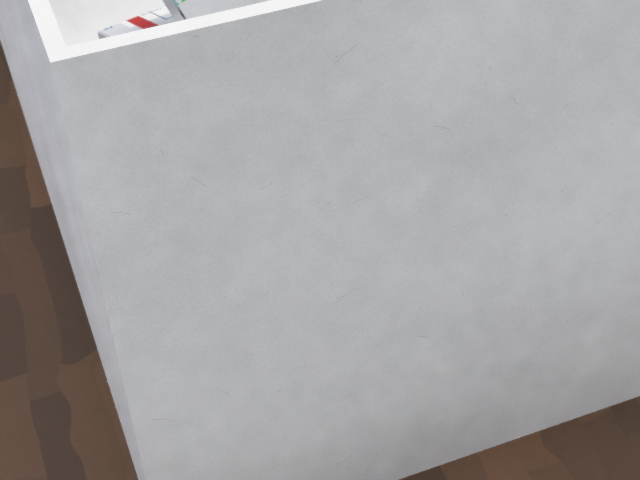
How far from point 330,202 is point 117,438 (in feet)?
0.585

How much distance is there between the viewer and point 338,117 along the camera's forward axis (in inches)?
11.23

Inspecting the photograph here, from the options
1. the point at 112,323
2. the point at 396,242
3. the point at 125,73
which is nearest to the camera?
the point at 125,73

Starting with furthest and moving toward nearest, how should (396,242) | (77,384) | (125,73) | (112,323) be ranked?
(77,384) > (396,242) > (112,323) > (125,73)

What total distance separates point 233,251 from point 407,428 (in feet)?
0.419

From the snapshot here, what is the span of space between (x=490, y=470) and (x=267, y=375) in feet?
0.396

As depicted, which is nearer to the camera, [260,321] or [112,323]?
[112,323]

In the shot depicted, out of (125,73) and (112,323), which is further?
(112,323)

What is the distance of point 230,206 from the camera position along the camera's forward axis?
293 mm

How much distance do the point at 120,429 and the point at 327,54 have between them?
0.223 metres

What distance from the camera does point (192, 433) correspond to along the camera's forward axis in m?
0.355

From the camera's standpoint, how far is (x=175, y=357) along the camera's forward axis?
326 millimetres

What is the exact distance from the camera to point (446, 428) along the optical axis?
41.0cm

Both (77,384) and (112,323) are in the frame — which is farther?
(77,384)

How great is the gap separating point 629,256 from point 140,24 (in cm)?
27.7

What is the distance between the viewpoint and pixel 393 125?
29.4 centimetres

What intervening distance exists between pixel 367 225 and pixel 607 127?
0.252ft

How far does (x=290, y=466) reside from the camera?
38.9 cm

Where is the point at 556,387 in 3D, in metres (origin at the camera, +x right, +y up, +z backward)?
(0.089, -0.055, -0.419)

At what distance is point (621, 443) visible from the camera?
0.433 metres

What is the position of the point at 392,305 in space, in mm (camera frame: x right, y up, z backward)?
(23, -20, -348)

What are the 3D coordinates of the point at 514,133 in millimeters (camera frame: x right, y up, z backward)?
(55, 30, -314)

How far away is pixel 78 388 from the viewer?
455 mm
